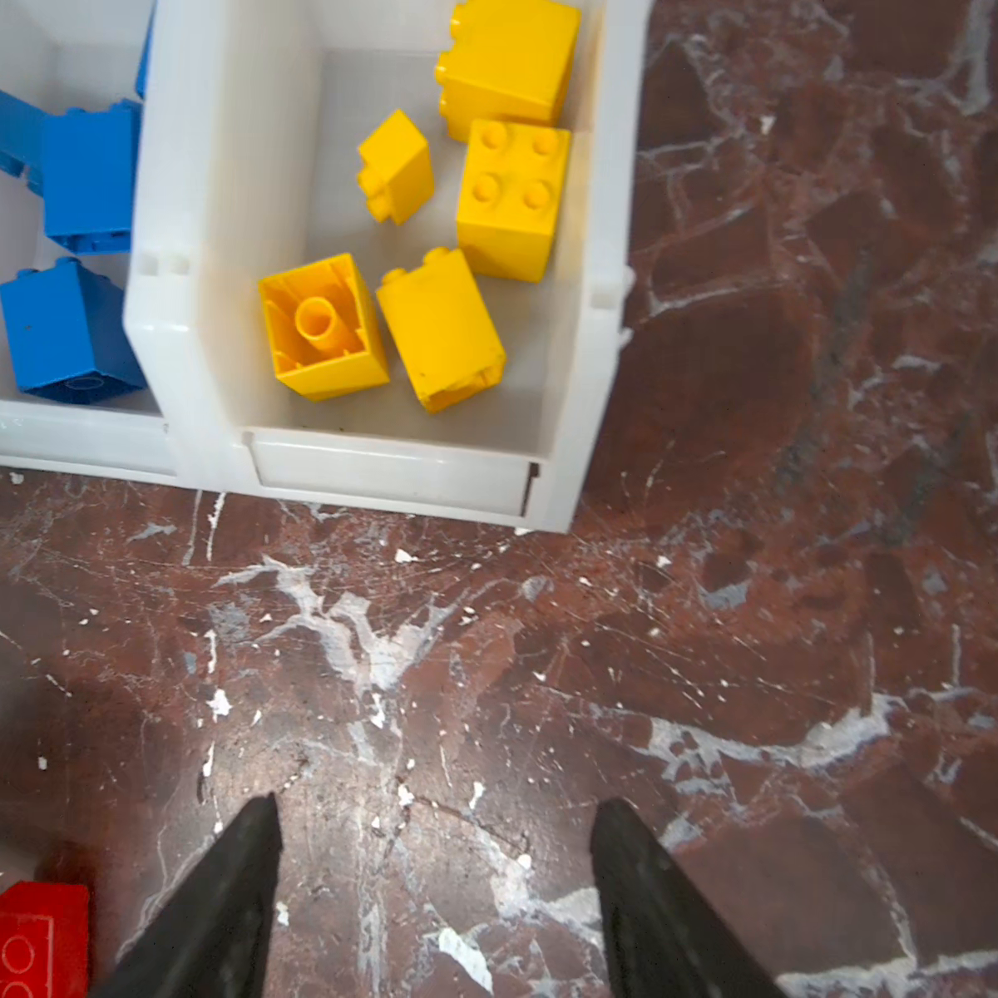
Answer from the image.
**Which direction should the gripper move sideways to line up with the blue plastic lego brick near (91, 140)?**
left

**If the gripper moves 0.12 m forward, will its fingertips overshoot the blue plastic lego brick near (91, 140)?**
no

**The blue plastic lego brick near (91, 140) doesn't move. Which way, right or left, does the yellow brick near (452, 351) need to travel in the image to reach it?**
left

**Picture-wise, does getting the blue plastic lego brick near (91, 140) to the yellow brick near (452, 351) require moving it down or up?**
down

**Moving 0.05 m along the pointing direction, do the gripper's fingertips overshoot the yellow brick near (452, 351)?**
no

